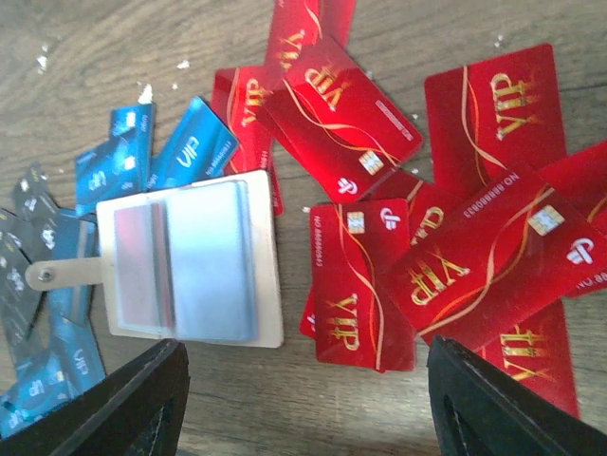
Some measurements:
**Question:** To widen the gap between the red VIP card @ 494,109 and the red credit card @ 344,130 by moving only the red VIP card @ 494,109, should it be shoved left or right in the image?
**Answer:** Right.

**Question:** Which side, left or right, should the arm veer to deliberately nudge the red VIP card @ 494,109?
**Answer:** Right.

